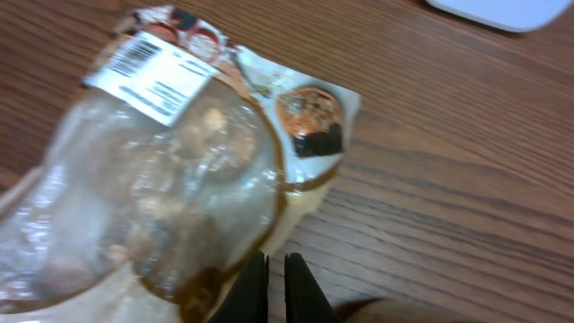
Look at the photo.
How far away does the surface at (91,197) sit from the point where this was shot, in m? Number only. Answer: 0.120
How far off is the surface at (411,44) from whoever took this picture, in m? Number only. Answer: 0.198
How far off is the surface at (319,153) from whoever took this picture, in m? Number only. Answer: 0.145
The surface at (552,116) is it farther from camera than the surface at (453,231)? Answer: Yes
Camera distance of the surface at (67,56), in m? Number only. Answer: 0.177
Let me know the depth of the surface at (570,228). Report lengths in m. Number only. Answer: 0.160
